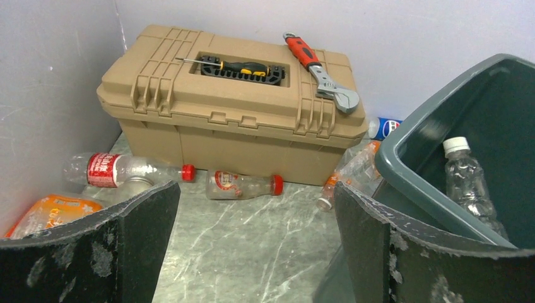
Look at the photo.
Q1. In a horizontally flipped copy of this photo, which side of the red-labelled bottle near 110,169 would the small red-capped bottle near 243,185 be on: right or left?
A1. left

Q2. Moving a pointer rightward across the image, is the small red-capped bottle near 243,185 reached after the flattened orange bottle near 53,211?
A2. yes

